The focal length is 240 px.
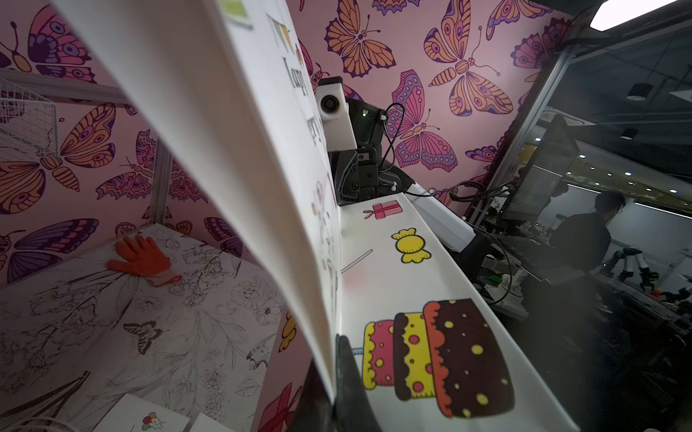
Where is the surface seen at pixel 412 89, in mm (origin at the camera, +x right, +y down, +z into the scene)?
(216, -316, 671)

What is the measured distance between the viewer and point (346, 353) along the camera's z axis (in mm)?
81

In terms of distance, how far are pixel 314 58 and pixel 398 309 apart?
730 millimetres

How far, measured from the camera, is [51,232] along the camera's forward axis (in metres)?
0.59

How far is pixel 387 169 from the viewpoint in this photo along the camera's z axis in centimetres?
40.6

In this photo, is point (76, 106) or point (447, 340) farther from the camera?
point (76, 106)

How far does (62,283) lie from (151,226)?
29.7 cm

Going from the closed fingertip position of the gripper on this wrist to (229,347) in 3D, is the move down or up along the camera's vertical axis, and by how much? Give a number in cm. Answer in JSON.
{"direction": "down", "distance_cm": 24.5}

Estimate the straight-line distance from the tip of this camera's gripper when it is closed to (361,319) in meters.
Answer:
0.03

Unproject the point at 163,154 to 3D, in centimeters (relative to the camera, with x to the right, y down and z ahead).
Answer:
(-56.6, -17.6, 80.4)

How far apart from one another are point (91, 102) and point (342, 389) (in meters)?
0.82

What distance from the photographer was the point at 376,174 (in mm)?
335

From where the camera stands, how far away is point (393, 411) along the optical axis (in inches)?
3.25

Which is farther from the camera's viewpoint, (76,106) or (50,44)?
(76,106)

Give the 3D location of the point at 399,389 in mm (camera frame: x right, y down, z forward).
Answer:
(24, 61, 88)

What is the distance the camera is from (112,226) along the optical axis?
743mm

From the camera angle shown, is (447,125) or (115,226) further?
(115,226)

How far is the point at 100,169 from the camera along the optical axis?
0.65 meters

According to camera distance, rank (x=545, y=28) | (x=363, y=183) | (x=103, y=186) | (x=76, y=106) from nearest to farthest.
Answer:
(x=363, y=183)
(x=76, y=106)
(x=545, y=28)
(x=103, y=186)

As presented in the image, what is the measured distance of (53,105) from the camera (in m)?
0.51

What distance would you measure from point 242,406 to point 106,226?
0.64 metres

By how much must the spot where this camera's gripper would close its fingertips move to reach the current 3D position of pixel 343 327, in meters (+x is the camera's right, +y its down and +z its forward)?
(0.004, 0.003, 0.024)

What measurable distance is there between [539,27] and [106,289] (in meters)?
1.20

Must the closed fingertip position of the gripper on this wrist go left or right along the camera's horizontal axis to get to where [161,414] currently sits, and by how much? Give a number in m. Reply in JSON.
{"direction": "left", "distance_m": 0.297}

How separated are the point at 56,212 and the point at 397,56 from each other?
3.066ft

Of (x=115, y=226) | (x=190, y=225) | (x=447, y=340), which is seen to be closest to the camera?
(x=447, y=340)

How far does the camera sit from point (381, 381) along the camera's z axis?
92 millimetres
